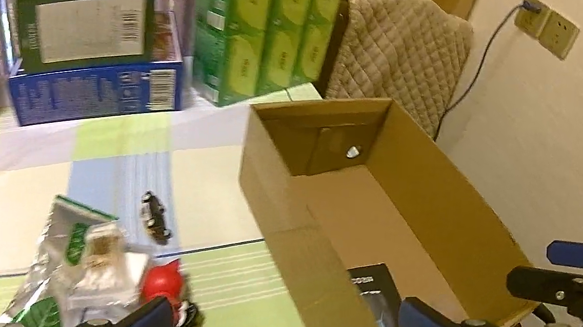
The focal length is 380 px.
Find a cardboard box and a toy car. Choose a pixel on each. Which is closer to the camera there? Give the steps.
Cardboard box: at (297, 254), depth ≈ 37.9 cm
Toy car: at (154, 216), depth ≈ 42.9 cm
Comparison: 37.9 < 42.9
Closer: cardboard box
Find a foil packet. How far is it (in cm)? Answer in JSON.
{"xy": [57, 263], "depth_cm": 33.5}
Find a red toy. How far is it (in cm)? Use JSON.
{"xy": [164, 281], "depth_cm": 36.0}
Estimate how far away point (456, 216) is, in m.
0.448
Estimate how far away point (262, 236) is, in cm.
47.5
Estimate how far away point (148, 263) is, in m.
0.369
